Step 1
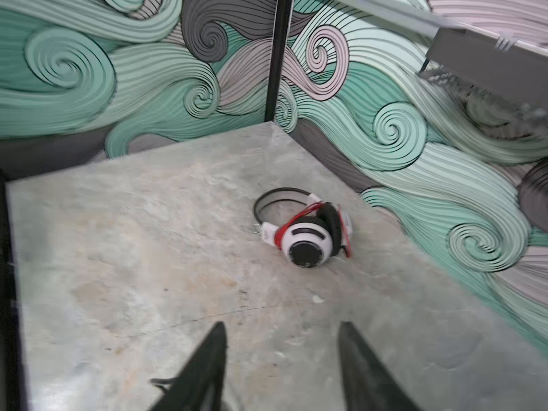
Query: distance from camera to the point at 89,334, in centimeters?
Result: 35.7
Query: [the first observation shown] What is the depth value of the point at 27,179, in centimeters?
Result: 52.6
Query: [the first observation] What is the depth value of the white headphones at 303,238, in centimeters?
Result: 42.2
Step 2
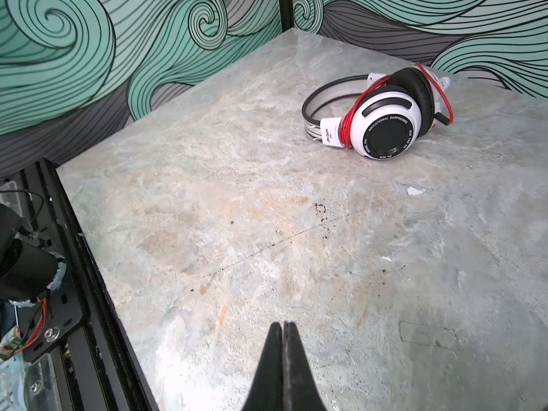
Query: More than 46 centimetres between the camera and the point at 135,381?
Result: No
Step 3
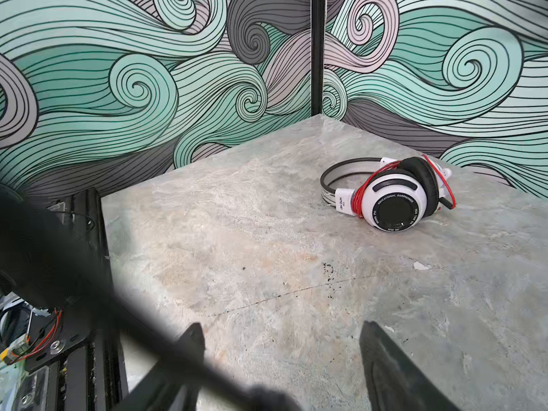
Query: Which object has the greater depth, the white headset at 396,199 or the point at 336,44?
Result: point at 336,44
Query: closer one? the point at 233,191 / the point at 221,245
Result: point at 221,245
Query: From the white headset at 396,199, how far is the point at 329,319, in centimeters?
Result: 19.4
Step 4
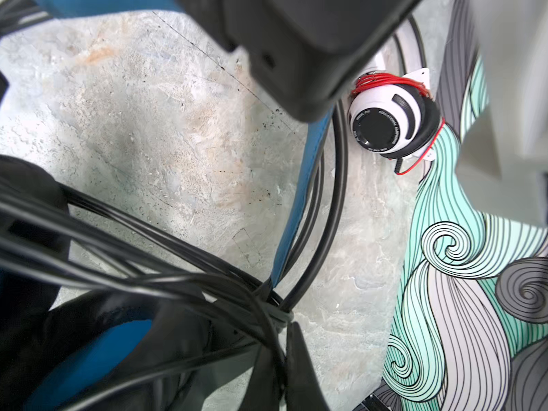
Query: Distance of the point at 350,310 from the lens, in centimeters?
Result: 48.5
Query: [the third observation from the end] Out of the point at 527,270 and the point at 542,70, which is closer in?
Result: point at 527,270
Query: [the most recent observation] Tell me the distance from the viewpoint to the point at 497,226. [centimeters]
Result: 45.9
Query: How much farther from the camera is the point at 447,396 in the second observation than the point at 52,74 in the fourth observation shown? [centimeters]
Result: 3.5
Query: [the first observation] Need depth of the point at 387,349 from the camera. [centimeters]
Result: 40.2
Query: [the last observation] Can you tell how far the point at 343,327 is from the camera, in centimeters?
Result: 48.3
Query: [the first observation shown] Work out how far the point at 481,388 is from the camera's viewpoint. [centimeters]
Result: 38.1
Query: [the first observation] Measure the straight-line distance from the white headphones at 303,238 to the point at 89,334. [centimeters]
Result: 35.8
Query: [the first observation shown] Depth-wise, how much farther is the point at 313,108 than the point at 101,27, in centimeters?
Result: 23.3
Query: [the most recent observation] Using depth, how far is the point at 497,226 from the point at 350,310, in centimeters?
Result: 34.2
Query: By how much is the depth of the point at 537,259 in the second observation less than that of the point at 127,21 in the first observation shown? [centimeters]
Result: 24.9
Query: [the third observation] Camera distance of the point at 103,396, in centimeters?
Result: 27.3
